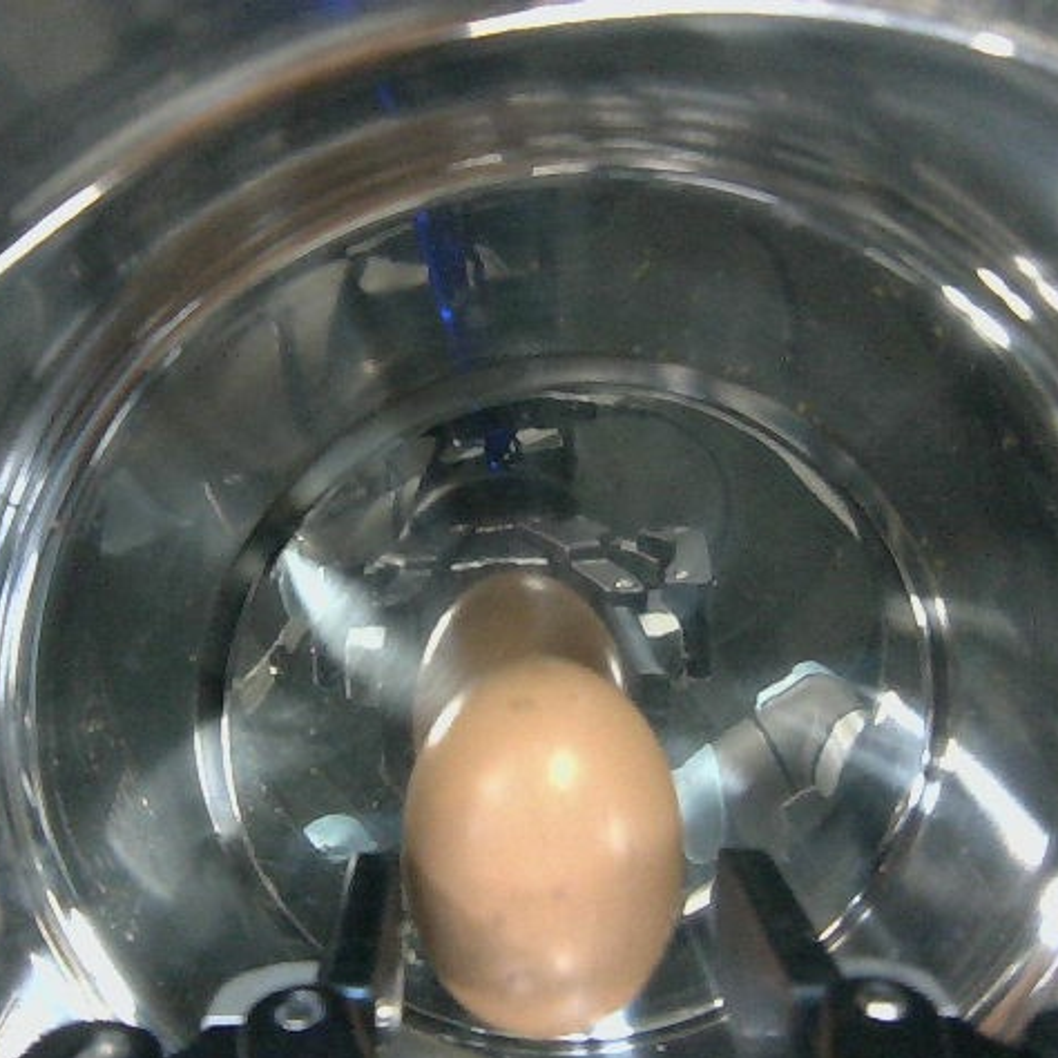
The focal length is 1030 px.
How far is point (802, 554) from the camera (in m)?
0.191
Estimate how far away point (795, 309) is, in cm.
16.8
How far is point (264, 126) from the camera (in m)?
0.141
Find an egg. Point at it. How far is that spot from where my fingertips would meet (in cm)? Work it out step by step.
Where the fingertips would meet: at (556, 909), depth ≈ 16.0 cm
Egg: at (543, 838), depth ≈ 13.0 cm
Forward = object depth - fingertip depth = 13.0 - 16.0 = -3.0 cm
Right of the fingertips ≈ -0.4 cm
Down from the fingertips ≈ -2.0 cm
Straight-line distance = sqrt(forward^2 + right^2 + down^2) = sqrt((-3.0)^2 + (-0.4)^2 + (-2.0)^2) = 3.6 cm
